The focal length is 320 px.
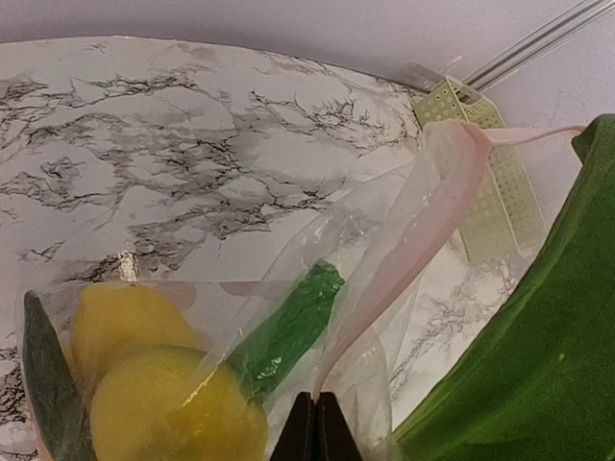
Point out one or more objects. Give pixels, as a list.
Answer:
- lemon (159,408)
- zip strip (437,206)

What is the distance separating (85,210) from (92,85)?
11.8 cm

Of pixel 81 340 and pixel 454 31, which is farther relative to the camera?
pixel 454 31

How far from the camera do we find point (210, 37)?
0.31 metres

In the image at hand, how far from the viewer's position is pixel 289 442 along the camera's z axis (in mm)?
65

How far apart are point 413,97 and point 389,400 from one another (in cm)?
46.8

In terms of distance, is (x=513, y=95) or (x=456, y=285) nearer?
(x=456, y=285)

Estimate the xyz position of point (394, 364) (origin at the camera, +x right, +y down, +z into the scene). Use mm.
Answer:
(82, 129, 305)

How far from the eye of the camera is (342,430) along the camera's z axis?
69 mm

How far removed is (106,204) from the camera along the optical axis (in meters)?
0.20

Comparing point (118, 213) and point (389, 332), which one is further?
point (389, 332)

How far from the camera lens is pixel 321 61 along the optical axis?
0.41 meters

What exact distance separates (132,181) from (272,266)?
0.13 m

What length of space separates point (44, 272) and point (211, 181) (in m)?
0.15

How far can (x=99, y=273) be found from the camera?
0.615 feet

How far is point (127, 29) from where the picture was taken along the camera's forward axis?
0.25m

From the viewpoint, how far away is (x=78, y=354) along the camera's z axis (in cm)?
15.2

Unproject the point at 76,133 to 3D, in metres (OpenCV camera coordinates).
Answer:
(-0.187, -0.081, 0.200)
